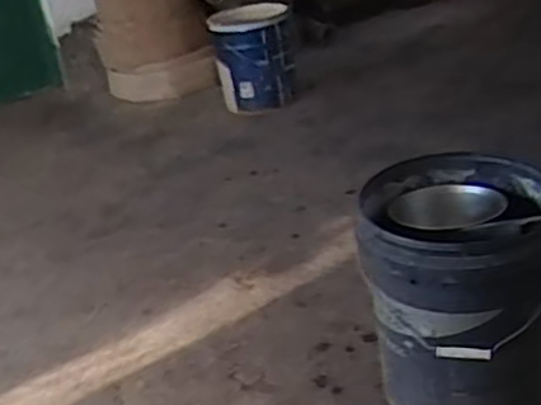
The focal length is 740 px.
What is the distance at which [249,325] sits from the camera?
146.2 centimetres

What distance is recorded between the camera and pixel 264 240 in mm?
1755

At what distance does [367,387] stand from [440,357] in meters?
0.271

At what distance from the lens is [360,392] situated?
1259 millimetres

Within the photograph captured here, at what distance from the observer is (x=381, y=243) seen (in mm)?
1020

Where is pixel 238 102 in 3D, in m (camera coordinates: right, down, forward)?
(-0.110, -0.343, 2.563)

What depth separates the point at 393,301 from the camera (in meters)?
1.068

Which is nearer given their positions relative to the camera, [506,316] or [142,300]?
[506,316]

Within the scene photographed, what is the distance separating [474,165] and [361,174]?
0.890m

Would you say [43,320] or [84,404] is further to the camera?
[43,320]

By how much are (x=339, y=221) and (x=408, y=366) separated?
26.97 inches

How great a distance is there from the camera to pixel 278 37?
2424 millimetres

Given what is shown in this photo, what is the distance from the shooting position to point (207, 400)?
1288 millimetres

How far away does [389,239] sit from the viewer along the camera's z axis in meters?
1.007

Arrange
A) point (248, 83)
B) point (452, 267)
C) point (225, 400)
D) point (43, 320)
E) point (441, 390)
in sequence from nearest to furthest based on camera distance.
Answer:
point (452, 267) < point (441, 390) < point (225, 400) < point (43, 320) < point (248, 83)

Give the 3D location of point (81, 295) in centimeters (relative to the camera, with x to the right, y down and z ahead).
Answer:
(-42.1, 20.8, 167.7)

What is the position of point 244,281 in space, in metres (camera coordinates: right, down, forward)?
(-0.056, 0.171, 1.615)

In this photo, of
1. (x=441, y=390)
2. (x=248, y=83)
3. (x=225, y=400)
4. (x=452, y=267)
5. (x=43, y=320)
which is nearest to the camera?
(x=452, y=267)

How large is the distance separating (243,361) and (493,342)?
0.506 metres

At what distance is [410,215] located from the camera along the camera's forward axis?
3.921 feet

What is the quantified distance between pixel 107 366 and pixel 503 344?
0.768 m

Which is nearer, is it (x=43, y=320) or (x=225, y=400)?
(x=225, y=400)

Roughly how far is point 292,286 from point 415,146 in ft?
2.590
